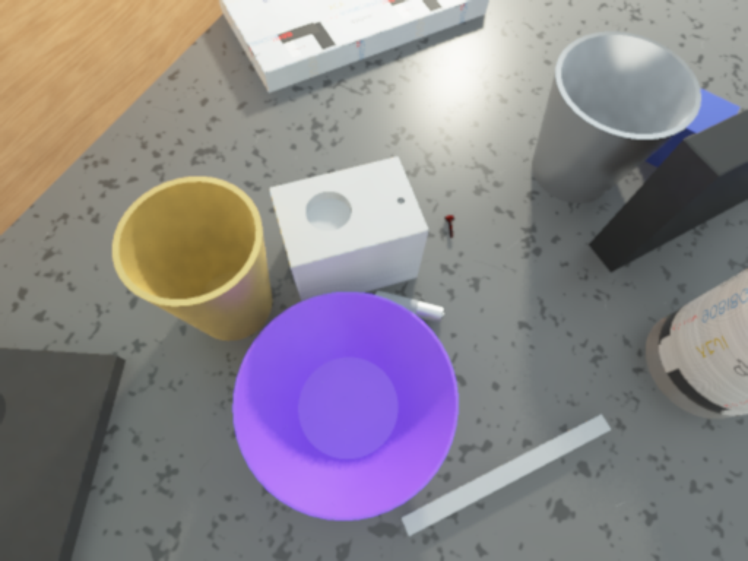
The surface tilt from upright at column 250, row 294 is 7°.
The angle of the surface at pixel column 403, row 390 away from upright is 41°.
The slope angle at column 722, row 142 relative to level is 0°.
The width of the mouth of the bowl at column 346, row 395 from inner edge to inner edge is 11.5 centimetres.
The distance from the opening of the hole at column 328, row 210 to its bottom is 0.8 centimetres.
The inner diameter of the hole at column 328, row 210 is 2.6 centimetres.
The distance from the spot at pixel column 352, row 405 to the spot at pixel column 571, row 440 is 12.9 centimetres.
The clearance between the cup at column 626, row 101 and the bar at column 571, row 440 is 14.9 centimetres.
